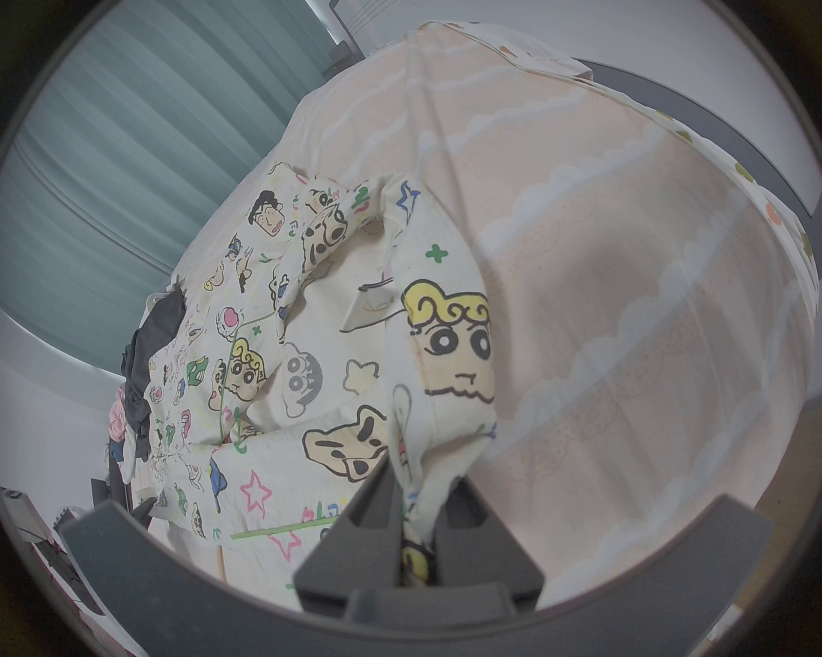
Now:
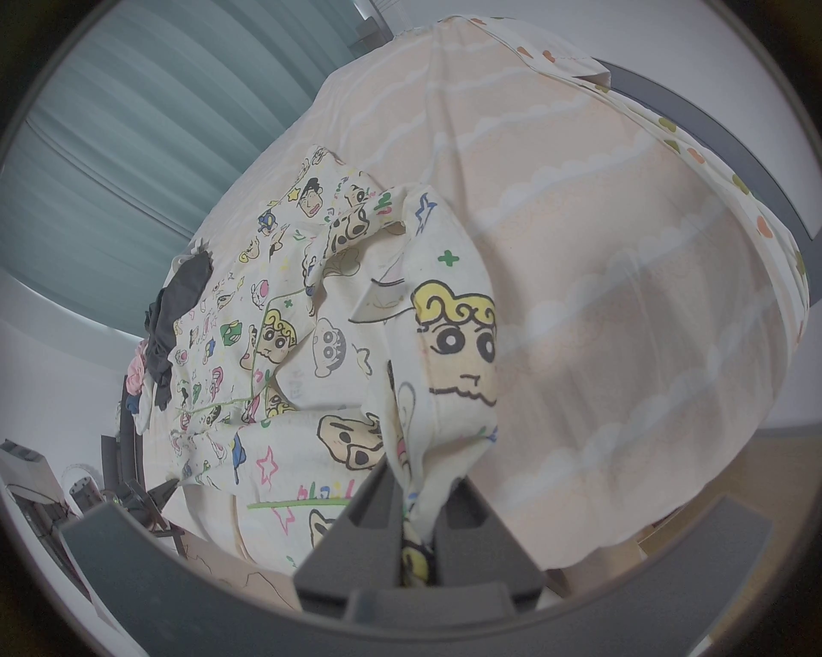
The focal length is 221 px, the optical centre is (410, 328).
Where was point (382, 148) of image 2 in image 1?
[358, 159]
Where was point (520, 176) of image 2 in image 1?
[533, 176]
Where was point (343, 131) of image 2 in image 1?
[314, 147]
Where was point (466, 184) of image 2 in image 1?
[465, 190]
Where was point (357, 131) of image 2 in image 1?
[329, 145]
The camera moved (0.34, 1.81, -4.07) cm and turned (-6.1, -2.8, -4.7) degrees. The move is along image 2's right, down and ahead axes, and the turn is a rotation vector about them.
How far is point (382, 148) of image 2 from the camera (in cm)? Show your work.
Same point in image 1: (358, 159)
Lens distortion: too large to triangulate
Estimated depth ~ 18.7 cm
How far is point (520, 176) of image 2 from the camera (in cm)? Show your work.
Same point in image 1: (533, 176)
Lens distortion: too large to triangulate
Estimated depth ~ 12.7 cm
